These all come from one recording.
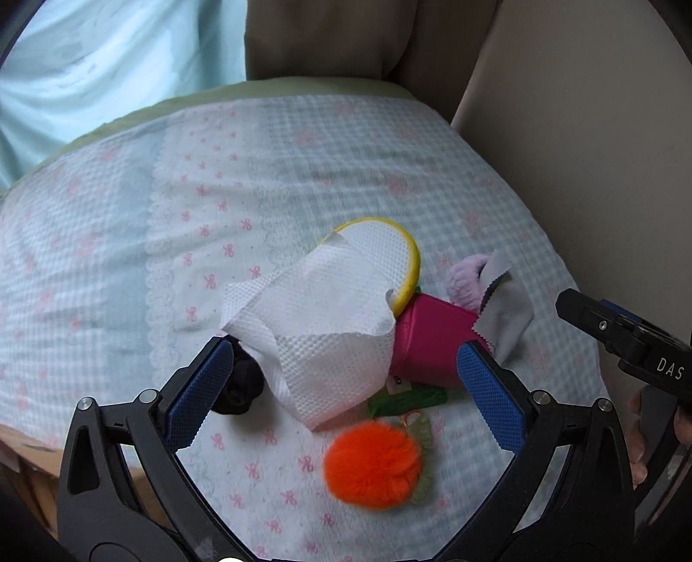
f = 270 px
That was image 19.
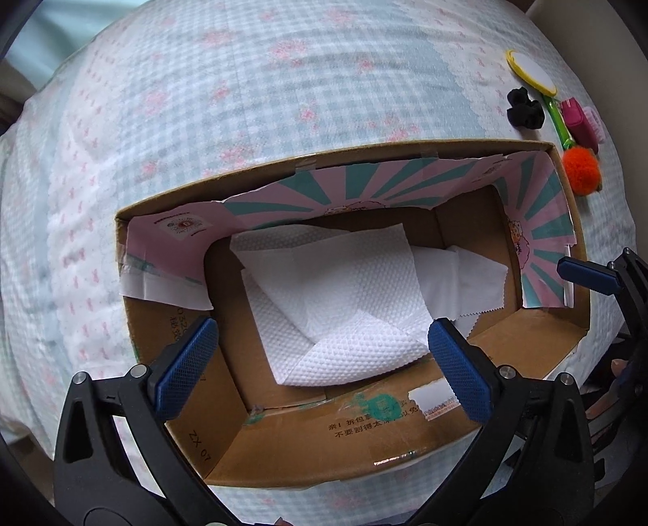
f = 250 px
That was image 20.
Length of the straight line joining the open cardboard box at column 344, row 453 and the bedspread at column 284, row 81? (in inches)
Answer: 12.8 in
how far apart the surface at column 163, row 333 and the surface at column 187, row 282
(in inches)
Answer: 1.9 in
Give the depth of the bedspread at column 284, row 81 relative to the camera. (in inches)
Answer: 8.7 in
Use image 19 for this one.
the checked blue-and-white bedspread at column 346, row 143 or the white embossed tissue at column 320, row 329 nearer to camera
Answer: the white embossed tissue
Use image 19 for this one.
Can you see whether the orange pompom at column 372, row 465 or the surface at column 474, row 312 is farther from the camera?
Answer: the surface at column 474, row 312
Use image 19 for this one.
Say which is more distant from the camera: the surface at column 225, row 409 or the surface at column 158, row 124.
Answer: the surface at column 158, row 124
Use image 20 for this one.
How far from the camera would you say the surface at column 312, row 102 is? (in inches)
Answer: 8.8 in
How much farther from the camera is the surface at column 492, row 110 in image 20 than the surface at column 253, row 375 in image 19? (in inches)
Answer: 2.3 in
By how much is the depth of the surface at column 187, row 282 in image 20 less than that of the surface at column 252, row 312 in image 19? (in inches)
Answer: 1.5 in
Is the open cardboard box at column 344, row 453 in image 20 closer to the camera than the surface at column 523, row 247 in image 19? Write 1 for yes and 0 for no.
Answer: 1
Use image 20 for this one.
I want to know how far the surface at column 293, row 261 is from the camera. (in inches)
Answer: 7.6 in
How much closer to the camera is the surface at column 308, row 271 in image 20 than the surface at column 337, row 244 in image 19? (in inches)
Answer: 1.4 in
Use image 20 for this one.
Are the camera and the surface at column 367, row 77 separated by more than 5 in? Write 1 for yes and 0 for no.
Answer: 1
